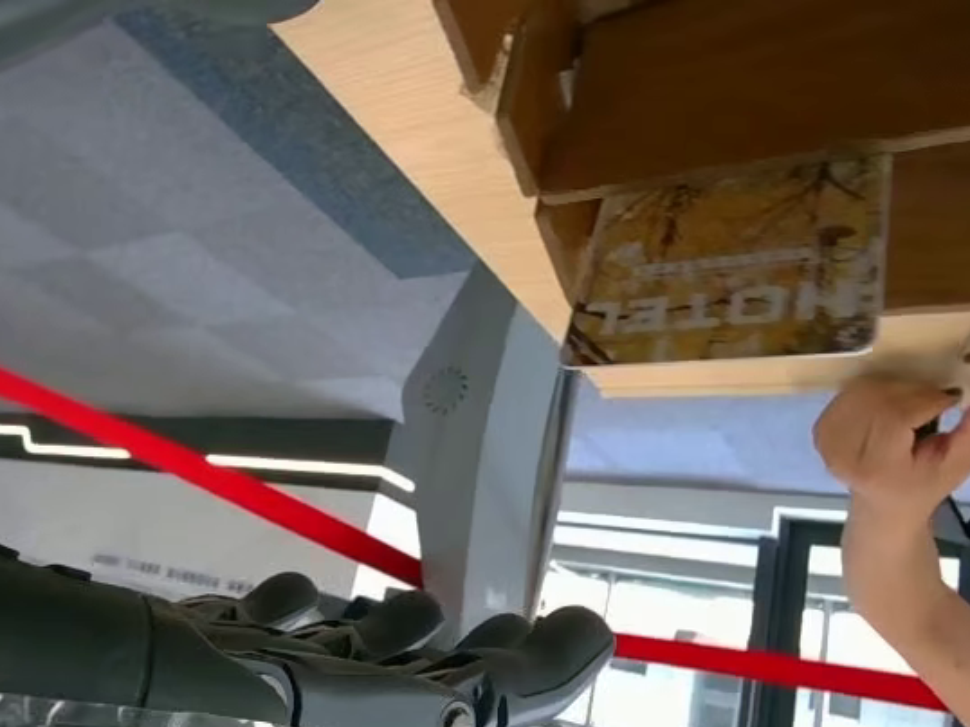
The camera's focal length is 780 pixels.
| depth to the hotel card at (x=731, y=258) | 0.14 m |
| the hotel card at (x=731, y=258) real width | 0.05 m |
